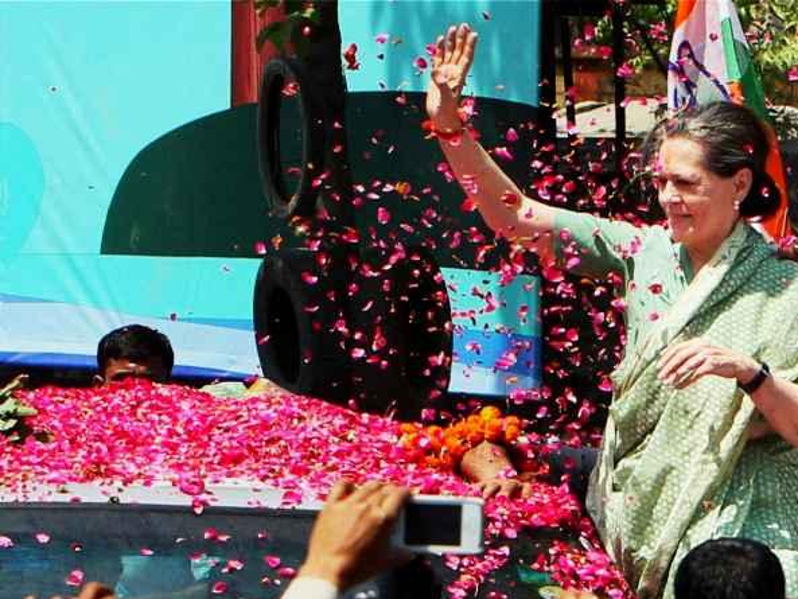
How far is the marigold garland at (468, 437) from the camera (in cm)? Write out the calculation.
Opposite edges: (402, 450), (524, 426)
Physical size ≈ 31.7 cm
Apparent size = √((524 - 402)² + (450 - 426)²) = 124 px
Focal length ≈ 4190 px
Depth = focal length · physical size / apparent size = 4190 · 31.7 / 124 = 1071.2 cm
